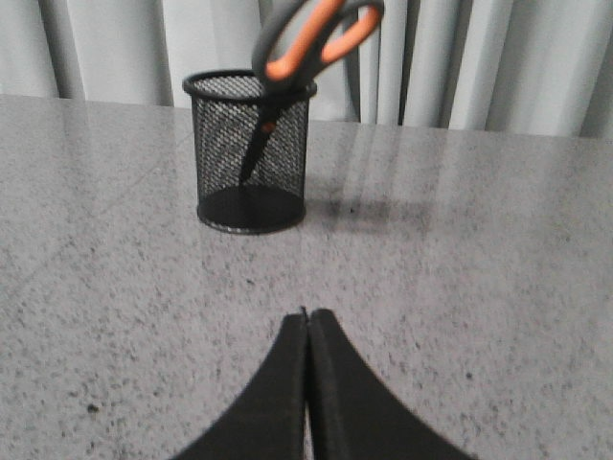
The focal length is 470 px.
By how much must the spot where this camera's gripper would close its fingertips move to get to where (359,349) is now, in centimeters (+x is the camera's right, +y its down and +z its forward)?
(2.3, 3.1, 11.0)

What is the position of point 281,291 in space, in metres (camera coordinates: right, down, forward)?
(-0.016, 0.041, 0.265)

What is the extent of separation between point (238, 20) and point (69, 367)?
460mm

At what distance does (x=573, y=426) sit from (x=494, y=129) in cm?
47.7

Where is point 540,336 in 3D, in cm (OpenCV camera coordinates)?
(11.7, 5.9, 24.1)

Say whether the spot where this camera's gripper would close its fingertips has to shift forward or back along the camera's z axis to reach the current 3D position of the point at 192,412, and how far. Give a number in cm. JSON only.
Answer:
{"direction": "forward", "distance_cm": 7.3}

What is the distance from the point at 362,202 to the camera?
0.376 m

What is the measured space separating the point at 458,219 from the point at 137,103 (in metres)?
0.457

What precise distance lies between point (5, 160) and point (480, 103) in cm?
51.0

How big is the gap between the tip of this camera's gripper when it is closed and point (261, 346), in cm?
11.5

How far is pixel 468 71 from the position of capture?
560 mm

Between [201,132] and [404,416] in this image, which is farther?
[201,132]

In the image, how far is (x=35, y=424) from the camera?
181mm

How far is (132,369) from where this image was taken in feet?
0.685

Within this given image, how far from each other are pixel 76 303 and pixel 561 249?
0.998 feet

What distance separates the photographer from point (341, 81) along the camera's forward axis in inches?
23.90

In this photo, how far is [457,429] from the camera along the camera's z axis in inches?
7.41

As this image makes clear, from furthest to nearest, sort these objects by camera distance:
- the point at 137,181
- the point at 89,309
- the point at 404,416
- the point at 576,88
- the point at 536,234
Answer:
the point at 576,88, the point at 137,181, the point at 536,234, the point at 89,309, the point at 404,416

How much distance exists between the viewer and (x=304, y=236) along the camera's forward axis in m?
0.323

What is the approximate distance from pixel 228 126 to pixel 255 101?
0.024m

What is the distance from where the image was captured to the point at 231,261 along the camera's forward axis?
29.1 centimetres

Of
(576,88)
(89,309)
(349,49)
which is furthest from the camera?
(576,88)

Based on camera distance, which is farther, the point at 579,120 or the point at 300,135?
the point at 579,120

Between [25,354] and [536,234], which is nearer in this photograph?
[25,354]

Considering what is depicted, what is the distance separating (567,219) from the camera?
364mm

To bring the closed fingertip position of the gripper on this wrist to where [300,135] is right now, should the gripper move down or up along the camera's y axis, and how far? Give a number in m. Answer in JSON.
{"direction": "up", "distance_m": 0.087}

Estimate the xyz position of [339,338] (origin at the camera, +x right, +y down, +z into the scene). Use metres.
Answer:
(0.006, 0.024, 0.096)
